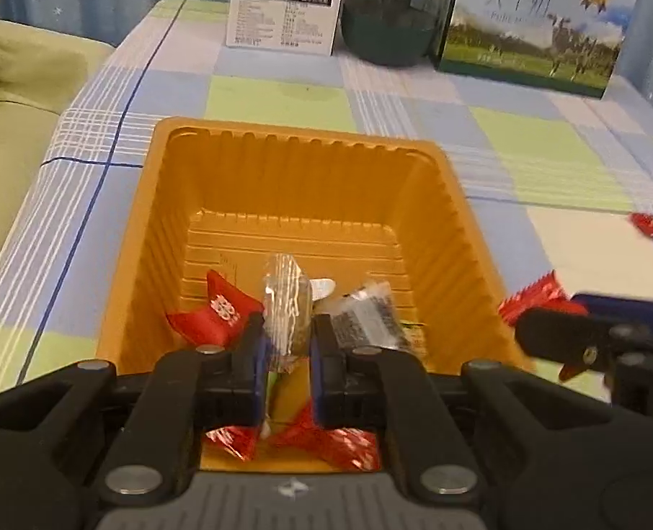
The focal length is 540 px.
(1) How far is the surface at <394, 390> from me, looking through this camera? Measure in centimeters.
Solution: About 9.0cm.
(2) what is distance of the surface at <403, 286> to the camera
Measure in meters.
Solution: It's about 0.381m away.
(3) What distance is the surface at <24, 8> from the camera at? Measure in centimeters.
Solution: The depth is 104.4cm.
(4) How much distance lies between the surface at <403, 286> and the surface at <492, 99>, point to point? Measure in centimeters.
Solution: Approximately 36.3cm.
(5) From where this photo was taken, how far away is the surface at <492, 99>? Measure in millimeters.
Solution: The camera is 627mm from the surface at <492, 99>.
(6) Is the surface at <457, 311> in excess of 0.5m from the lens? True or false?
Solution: false
